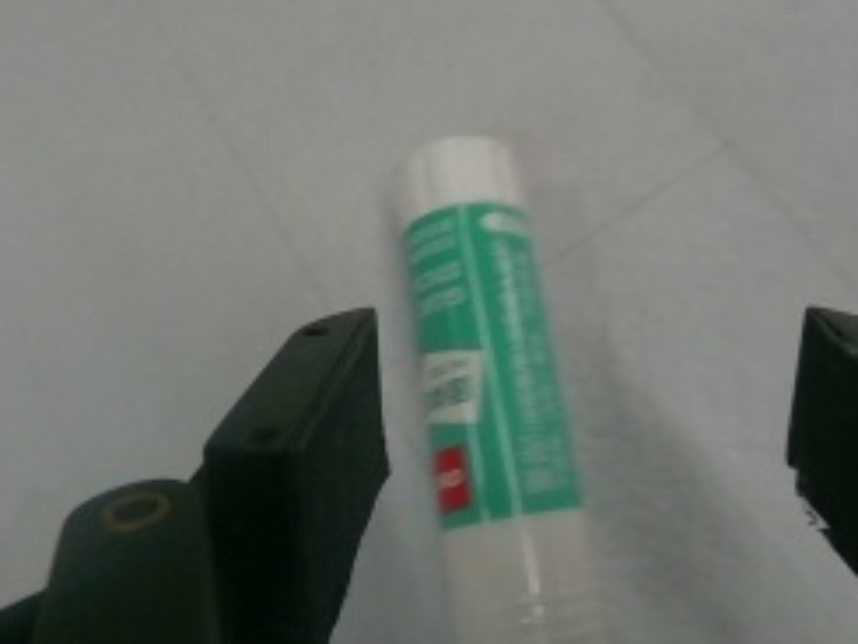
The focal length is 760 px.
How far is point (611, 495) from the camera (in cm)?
14.8
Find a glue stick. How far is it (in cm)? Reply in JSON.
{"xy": [523, 593], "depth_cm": 12.4}
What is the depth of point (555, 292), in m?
0.160
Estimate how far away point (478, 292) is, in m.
0.135
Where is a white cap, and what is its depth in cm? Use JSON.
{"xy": [464, 169], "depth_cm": 14.2}
